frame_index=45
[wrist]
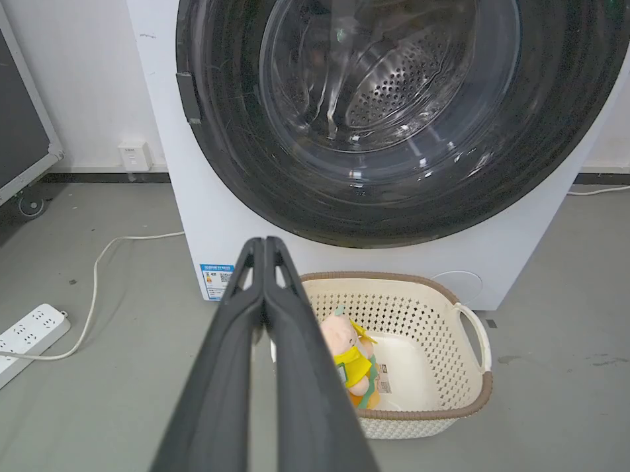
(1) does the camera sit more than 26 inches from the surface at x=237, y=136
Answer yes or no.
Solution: No
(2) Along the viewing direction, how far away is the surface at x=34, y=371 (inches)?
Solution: 23 inches
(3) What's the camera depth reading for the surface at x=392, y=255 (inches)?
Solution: 23 inches
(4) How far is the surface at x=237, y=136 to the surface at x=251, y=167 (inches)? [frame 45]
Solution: 2 inches
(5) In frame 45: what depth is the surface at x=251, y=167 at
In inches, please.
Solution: 18 inches
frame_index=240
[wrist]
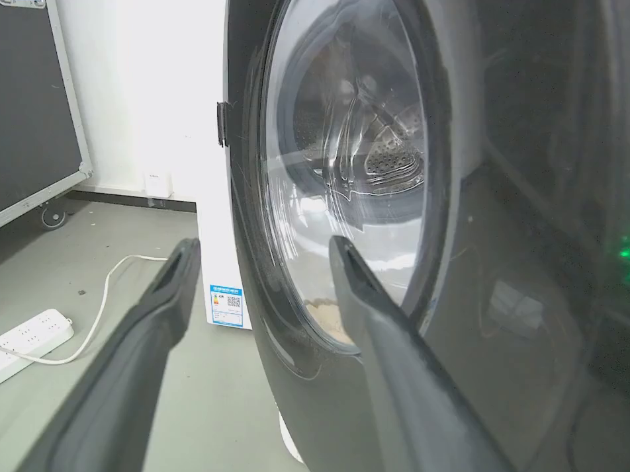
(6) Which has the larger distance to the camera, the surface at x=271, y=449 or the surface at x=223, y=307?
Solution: The surface at x=223, y=307
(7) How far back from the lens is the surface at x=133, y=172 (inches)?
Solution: 44 inches
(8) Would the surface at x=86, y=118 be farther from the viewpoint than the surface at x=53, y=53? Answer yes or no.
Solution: Yes
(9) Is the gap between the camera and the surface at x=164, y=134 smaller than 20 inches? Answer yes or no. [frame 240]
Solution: No
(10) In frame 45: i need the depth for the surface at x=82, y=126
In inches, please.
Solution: 39 inches
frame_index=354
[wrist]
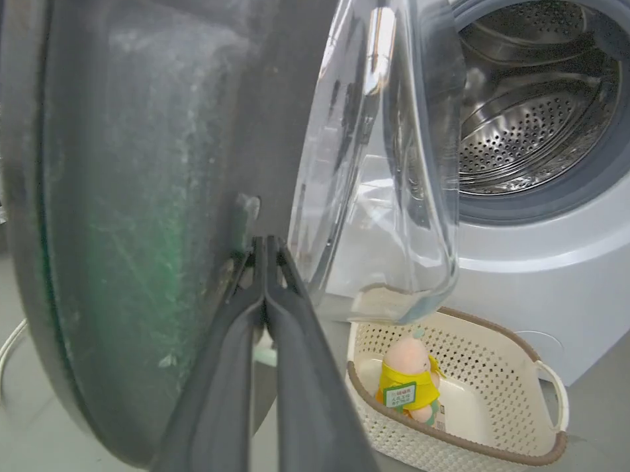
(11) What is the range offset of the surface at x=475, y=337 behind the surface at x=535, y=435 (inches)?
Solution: 5 inches
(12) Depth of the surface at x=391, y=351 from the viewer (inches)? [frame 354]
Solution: 21 inches
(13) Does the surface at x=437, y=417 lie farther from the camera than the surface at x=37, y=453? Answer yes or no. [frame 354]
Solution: Yes
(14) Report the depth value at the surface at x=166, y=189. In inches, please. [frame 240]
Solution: 45 inches
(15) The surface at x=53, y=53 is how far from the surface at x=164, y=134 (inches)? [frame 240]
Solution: 15 inches
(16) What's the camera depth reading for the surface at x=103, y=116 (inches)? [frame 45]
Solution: 38 inches
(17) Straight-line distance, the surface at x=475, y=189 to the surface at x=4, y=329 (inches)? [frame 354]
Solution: 37 inches
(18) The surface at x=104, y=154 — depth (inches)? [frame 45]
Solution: 41 inches
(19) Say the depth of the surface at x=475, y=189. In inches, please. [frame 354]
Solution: 22 inches
